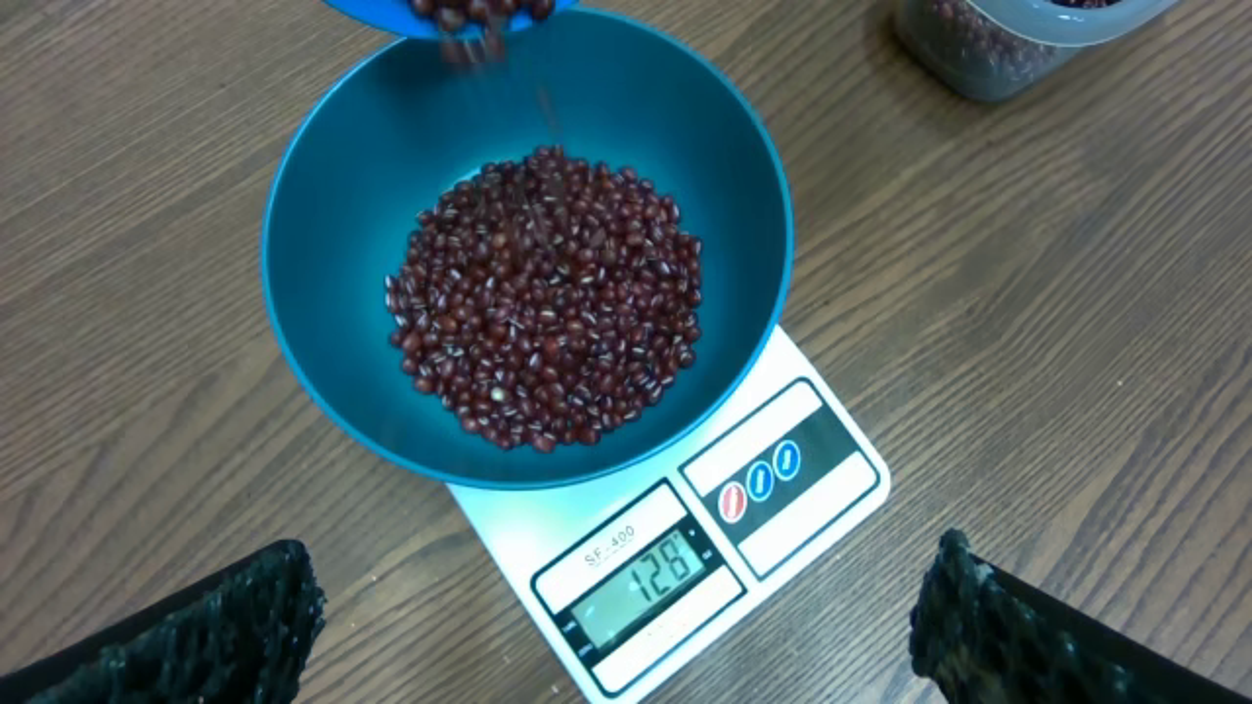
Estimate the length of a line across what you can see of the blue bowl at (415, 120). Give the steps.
Physical span: about 16.5 cm
Edge pixels: (266, 303), (789, 206)
Span in the image = sqrt((789 - 266)^2 + (303 - 206)^2) = 532 px
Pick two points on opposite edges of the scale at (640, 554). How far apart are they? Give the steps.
Physical span: about 15.4 cm
Edge pixels: (524, 606), (840, 403)
Span in the image = sqrt((840 - 524)^2 + (606 - 403)^2) = 376 px
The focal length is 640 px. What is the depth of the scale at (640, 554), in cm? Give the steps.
Distance from the camera = focal length * physical span / span in the image = 640 * 15.4 / 376 = 26.2 cm
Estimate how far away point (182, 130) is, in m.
0.329
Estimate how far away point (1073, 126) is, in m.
0.333
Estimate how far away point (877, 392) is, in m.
0.292
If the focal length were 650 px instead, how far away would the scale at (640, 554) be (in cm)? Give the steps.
Distance from the camera = focal length * physical span / span in the image = 650 * 15.4 / 376 = 26.6 cm
